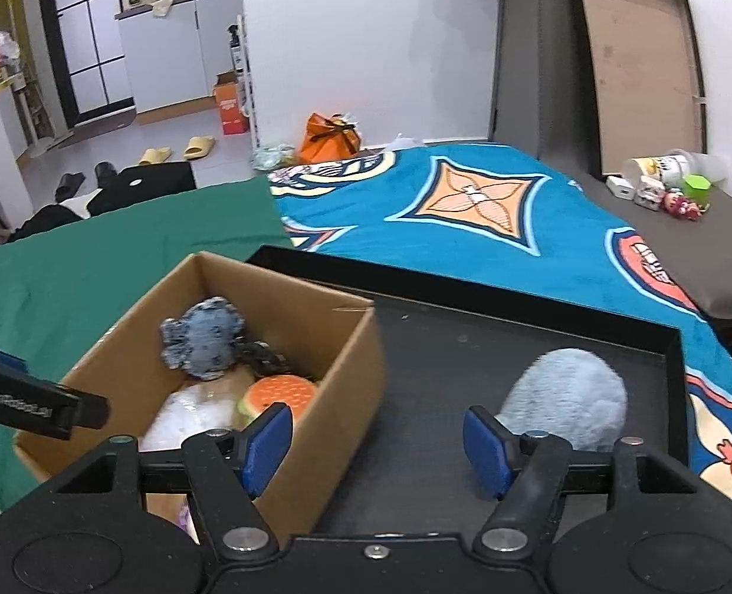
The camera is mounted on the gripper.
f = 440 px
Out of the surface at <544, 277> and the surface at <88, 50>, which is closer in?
The surface at <544, 277>
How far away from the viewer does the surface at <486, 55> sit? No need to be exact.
1.4 m
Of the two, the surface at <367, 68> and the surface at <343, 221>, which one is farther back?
The surface at <367, 68>
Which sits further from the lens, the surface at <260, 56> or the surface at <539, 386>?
The surface at <260, 56>
